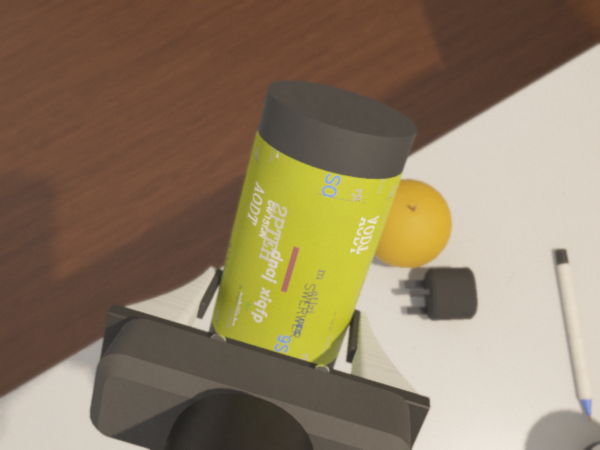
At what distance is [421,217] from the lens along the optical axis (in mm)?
499

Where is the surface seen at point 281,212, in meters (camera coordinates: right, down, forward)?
(-0.006, -0.004, 0.224)

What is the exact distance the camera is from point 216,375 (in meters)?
0.188

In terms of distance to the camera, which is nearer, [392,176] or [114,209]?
[392,176]

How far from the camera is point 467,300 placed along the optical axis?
1.669 ft

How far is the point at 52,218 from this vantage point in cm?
123.3

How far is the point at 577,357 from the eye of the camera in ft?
1.720

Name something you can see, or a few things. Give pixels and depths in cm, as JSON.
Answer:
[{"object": "charger", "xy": [445, 293], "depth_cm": 50.9}, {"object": "bottle", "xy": [309, 218], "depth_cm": 22.2}]

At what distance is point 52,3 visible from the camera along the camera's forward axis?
137.4cm

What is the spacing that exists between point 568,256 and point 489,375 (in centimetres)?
12.4

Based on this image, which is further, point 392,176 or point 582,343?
point 582,343

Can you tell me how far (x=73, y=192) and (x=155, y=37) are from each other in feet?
1.193

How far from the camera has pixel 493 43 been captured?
1.357 meters

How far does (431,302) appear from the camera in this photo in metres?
0.517

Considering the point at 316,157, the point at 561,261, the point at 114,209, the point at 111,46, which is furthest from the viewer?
the point at 111,46

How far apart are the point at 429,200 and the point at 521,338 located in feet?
0.464

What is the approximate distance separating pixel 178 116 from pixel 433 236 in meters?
0.895

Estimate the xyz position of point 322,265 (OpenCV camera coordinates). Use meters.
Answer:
(0.008, 0.014, 0.230)
